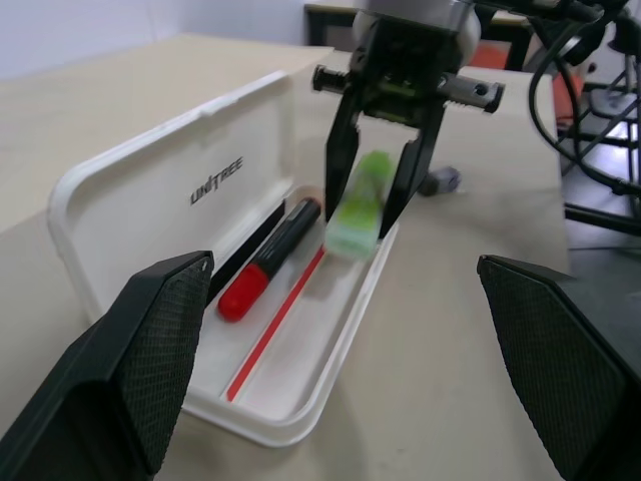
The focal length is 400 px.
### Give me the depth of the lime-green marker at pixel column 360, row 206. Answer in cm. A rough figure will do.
23 centimetres

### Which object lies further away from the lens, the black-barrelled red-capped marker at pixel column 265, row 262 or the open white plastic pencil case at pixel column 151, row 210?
the black-barrelled red-capped marker

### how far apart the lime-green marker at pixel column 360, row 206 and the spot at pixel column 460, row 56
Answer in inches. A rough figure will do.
4 inches

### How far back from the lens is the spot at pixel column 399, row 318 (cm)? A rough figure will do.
23 centimetres

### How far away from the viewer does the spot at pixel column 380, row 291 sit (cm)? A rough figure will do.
24 centimetres

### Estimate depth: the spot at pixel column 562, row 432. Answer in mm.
68 millimetres

